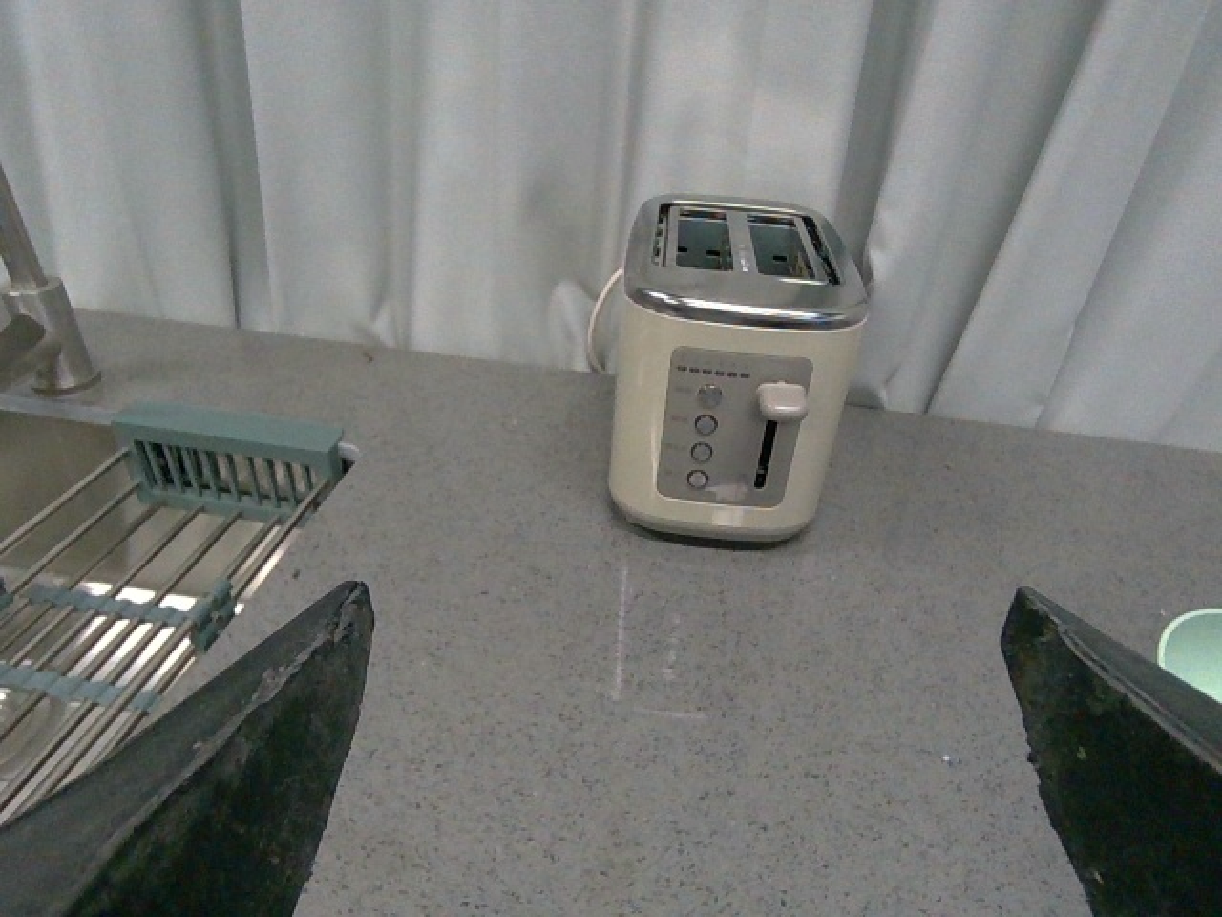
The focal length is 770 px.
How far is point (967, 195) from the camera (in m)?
0.617
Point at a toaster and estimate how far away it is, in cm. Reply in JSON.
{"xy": [745, 316], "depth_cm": 43.5}
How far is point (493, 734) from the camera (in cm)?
40.2
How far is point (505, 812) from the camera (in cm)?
36.6
